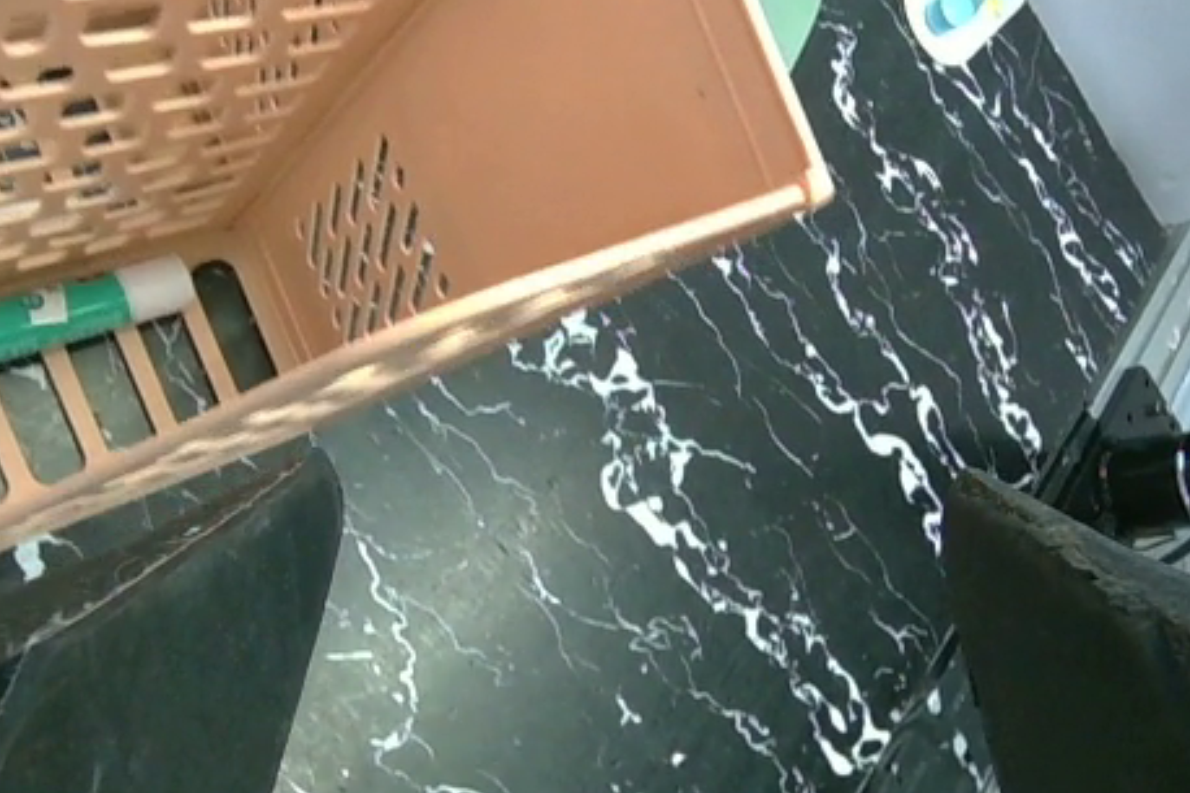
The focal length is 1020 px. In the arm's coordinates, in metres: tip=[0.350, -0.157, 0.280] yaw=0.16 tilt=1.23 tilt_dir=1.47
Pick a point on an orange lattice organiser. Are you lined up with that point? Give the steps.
Orange lattice organiser: pixel (367, 16)
Where the gripper would land, going straight down: (200, 573)
Error right in the image ≈ -0.016 m (measured parallel to the ground, though from here the point appears right of the landing spot)
Error up in the image ≈ 0.122 m
Image right, in the arm's axes = (cos(yaw), sin(yaw)) = (cos(0.16), sin(0.16)) = (0.987, 0.159)
Image up, in the arm's axes = (-sin(yaw), cos(yaw)) = (-0.159, 0.987)
Move = error right * image right + error up * image up = -0.016 * (0.987, 0.159) + 0.122 * (-0.159, 0.987) = (-0.035, 0.118) m
Goal = tip + move = (0.350, -0.157) + (-0.035, 0.118) = (0.315, -0.039) m
Distance to move = sqrt((-0.035)^2 + 0.118^2) = 0.123 m
Lined up (within 0.02 m)? 0.123 >= 0.02, so no
